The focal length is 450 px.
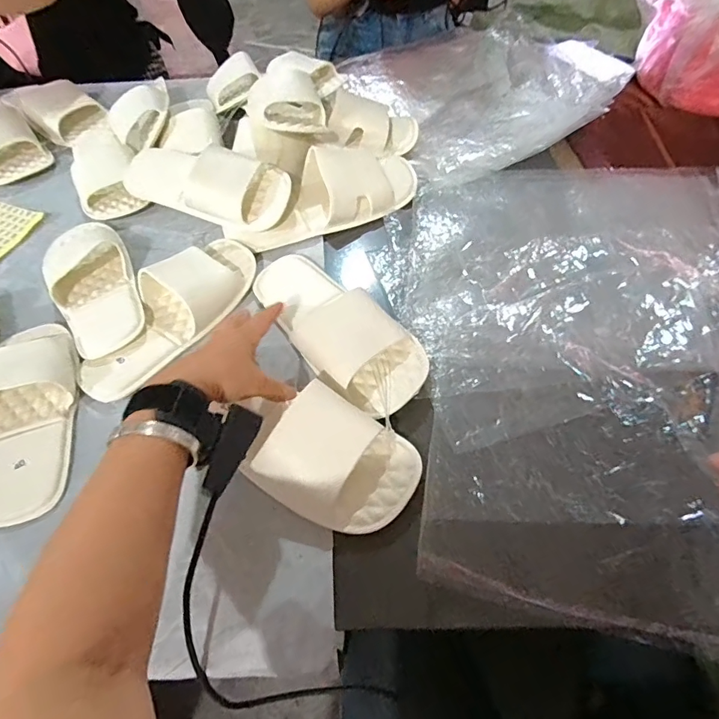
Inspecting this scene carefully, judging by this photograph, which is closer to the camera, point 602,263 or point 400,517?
point 400,517

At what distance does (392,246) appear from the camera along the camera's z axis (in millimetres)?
580

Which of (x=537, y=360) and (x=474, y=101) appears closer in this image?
(x=537, y=360)

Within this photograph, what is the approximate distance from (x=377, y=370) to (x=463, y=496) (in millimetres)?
153

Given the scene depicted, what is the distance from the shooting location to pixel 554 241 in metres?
0.507

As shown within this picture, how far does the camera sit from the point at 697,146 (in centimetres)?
70.5

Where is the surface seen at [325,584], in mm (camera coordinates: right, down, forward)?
(-28, 188, 374)

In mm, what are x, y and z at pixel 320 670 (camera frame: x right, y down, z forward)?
(-31, 248, 358)

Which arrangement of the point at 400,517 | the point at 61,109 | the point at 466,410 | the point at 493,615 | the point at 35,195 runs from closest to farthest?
the point at 493,615 < the point at 400,517 < the point at 466,410 < the point at 35,195 < the point at 61,109

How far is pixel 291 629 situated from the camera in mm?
366

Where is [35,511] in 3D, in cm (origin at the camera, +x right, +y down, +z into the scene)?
(-30.6, 14.4, 42.4)

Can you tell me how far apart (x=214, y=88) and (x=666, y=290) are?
741mm

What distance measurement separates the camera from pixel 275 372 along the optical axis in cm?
48.2

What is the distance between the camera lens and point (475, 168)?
62.5 centimetres

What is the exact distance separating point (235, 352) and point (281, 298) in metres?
0.180

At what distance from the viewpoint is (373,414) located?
0.432 meters

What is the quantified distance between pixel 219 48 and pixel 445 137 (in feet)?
3.233

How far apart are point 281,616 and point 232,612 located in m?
0.040

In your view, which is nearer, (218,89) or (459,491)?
(459,491)

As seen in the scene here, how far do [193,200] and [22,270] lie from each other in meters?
0.264

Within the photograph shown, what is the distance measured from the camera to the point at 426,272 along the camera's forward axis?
21.37 inches

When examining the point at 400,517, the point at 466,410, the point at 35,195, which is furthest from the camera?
the point at 35,195

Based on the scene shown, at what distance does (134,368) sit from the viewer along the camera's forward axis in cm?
49.5
